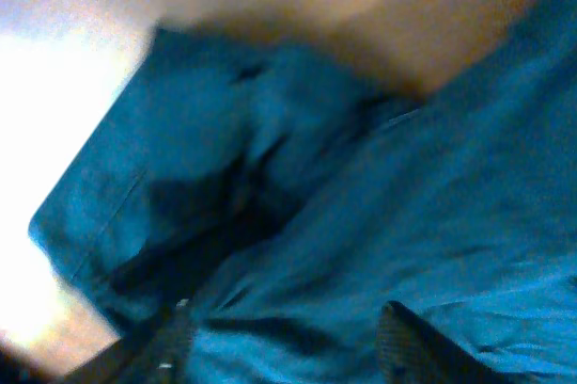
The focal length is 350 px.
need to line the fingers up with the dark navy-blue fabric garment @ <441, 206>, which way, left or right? right
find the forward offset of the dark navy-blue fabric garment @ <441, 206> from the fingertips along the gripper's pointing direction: 0.08m
